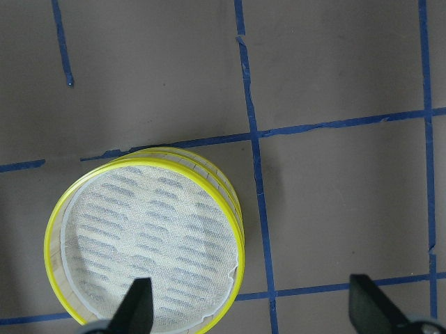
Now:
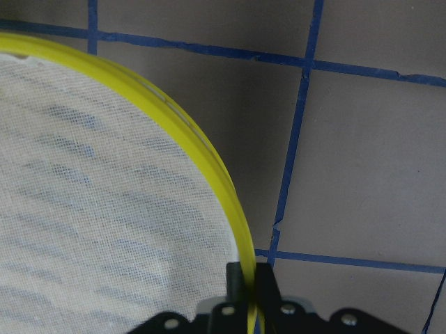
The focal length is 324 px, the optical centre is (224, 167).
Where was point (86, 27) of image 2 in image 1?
[248, 131]
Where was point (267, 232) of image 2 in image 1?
[425, 258]
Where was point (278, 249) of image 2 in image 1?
[437, 271]
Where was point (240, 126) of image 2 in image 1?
[383, 175]
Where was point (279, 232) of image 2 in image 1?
[434, 256]
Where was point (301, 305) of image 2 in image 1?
on the gripper
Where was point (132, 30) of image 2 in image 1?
[284, 124]
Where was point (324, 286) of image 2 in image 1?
out of view
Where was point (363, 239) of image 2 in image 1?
out of view
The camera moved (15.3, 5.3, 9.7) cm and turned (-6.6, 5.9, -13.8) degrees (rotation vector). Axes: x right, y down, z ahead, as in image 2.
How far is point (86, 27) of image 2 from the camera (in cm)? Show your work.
Same point in image 1: (248, 131)
Lens distortion: small
Corrected for the turn = (248, 131) rotated by (6.6, -5.9, 13.8) degrees = (228, 96)
Disparity in x = 228 - 86 = 142 px
Pixels from centre = 228 - 224 = 4 px
Depth = (focal length * move right - pixels from centre * move ahead) / disparity = (324 * 15.3 - 4 * 9.7) / 142 = (4957.2 - 38.8) / 142 = 4918.4 / 142 = 34.6 cm
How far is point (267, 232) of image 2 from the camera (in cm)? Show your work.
Same point in image 1: (425, 258)
Lens distortion: small
Corrected for the turn = (425, 258) rotated by (6.6, -5.9, 13.8) degrees = (356, 253)
Disparity in x = 356 - 267 = 89 px
Pixels from centre = 356 - 224 = 132 px
Depth = (focal length * move right - pixels from centre * move ahead) / disparity = (324 * 15.3 - 132 * 9.7) / 89 = (4957.2 - 1280.4) / 89 = 3676.8 / 89 = 41.3 cm
